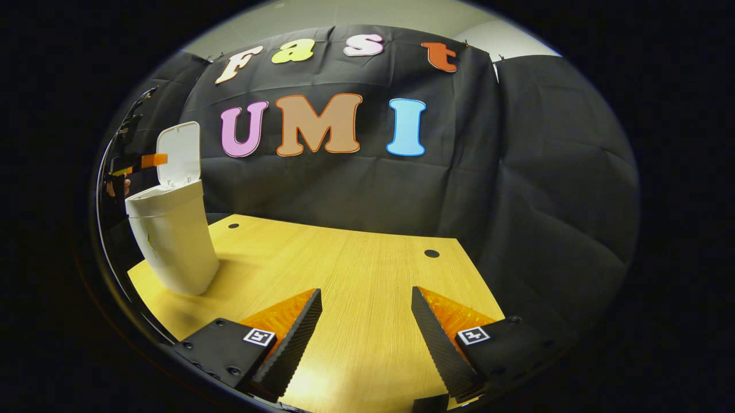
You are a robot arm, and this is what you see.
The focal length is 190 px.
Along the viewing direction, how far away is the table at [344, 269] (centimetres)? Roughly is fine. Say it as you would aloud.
fifty-one centimetres
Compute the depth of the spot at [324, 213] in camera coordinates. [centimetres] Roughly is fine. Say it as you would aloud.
eighty-two centimetres
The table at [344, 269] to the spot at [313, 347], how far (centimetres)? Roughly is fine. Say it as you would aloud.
twenty-seven centimetres
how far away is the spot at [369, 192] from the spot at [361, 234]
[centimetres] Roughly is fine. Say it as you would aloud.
twenty centimetres
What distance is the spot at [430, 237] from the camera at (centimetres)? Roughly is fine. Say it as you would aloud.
seventy-six centimetres
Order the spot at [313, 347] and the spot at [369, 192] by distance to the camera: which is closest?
the spot at [313, 347]
